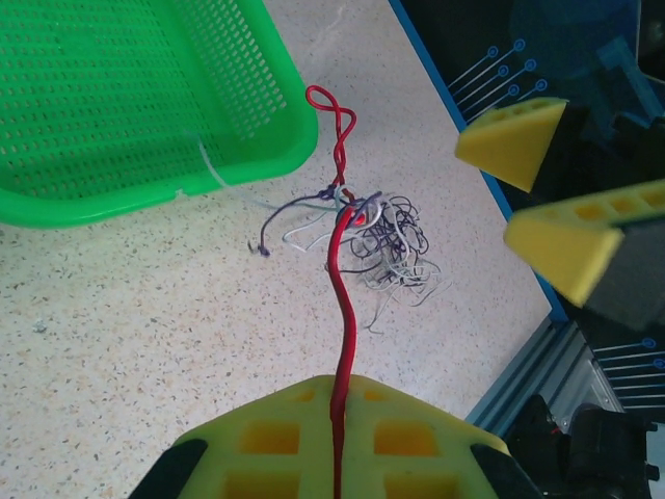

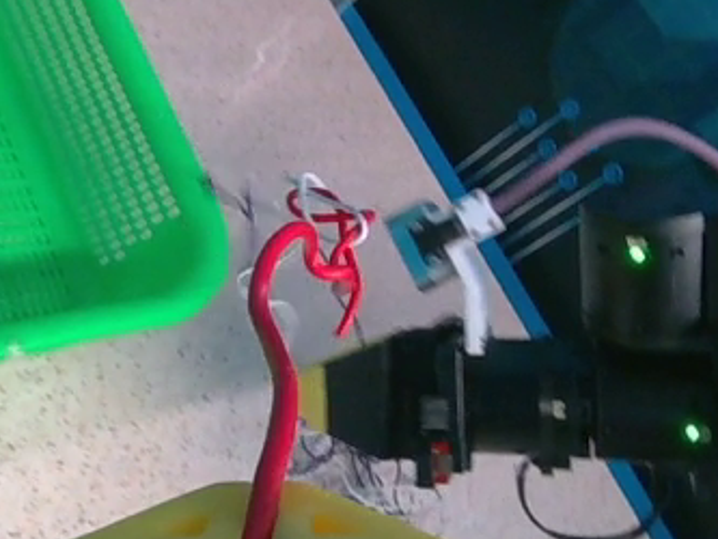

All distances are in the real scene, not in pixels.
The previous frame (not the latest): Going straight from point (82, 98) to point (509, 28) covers 0.62 metres.
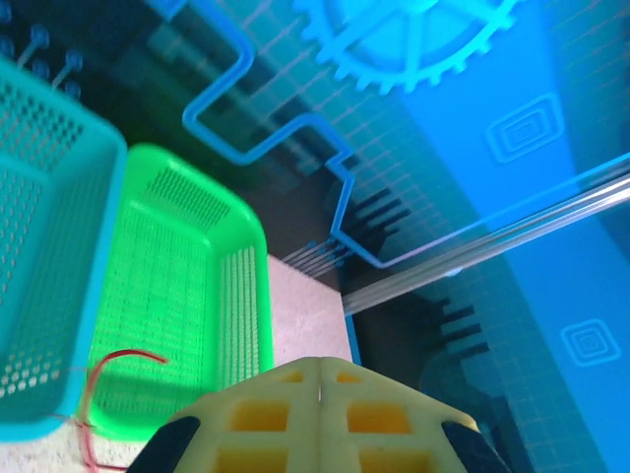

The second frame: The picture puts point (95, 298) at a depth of 0.48 metres.
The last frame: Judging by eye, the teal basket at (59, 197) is 0.47 metres from the camera.
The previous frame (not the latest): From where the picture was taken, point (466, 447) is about 0.40 metres away.
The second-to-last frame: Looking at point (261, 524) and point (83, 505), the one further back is point (83, 505).
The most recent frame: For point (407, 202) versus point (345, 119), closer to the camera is point (345, 119).
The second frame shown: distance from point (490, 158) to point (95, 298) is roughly 0.51 metres
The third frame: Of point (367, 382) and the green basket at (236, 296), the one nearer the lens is point (367, 382).
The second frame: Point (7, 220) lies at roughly 0.47 metres from the camera.
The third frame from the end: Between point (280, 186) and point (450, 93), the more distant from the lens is point (450, 93).
